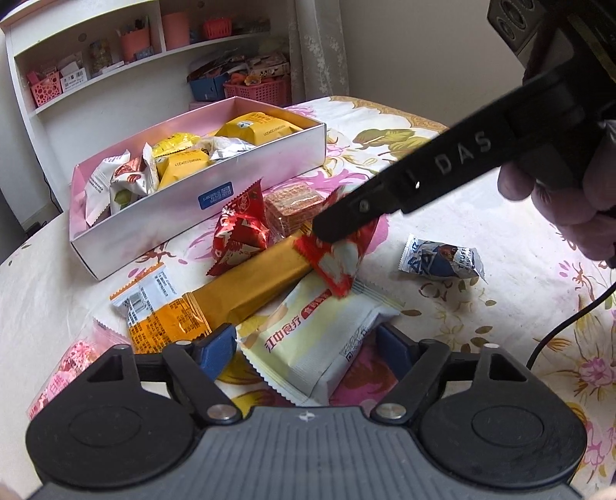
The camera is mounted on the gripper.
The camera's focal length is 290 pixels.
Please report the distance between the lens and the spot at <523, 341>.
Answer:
Roughly 14.1 cm from the viewpoint.
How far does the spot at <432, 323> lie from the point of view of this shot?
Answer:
15.9 cm from the camera.
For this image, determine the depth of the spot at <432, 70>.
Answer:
Around 69.7 cm.
